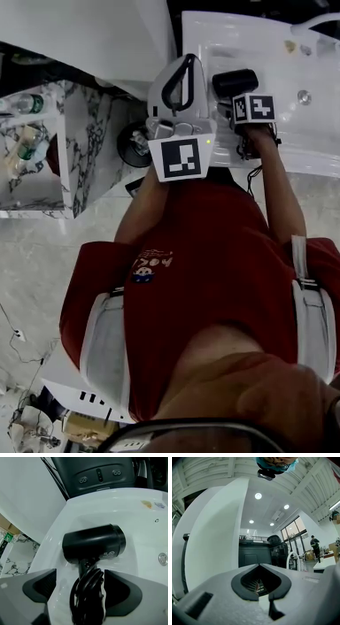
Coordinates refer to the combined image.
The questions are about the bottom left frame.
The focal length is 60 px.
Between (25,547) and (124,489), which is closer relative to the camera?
(124,489)

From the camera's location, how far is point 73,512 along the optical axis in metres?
0.23

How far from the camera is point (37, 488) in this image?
6.87 inches

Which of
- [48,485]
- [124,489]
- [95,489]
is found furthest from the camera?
[95,489]

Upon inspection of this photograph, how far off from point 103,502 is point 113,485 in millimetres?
311

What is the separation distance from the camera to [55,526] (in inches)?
7.98

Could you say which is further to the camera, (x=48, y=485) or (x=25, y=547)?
(x=25, y=547)

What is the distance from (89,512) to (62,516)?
0.10 m

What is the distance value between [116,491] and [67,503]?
0.705 feet

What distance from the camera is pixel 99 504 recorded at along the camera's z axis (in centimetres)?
20.2

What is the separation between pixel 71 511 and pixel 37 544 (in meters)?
0.48

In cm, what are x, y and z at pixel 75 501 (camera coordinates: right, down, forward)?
(-3.7, -17.4, 24.6)

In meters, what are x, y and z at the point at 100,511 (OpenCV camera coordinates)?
(0.054, -0.097, 0.193)

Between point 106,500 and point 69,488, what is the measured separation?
36.6 centimetres

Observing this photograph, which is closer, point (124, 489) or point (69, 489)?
point (124, 489)

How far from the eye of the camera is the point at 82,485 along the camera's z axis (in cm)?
35.1

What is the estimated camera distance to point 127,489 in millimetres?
166

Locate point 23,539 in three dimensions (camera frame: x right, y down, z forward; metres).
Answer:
(-0.465, -0.012, 0.371)

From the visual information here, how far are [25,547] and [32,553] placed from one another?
3.47 inches

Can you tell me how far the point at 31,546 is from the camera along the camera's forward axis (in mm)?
442

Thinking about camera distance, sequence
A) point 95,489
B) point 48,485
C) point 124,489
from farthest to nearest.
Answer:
1. point 95,489
2. point 48,485
3. point 124,489

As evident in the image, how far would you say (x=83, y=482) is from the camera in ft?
1.09

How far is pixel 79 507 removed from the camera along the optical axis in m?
0.23
